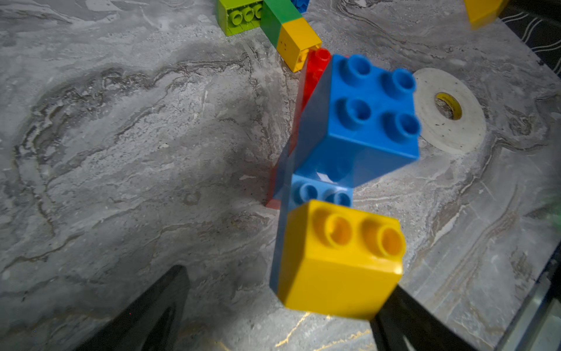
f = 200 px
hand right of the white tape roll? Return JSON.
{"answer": false}
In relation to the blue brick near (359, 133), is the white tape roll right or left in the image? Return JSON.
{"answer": "right"}
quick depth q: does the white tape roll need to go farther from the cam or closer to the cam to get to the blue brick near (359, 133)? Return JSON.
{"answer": "closer"}
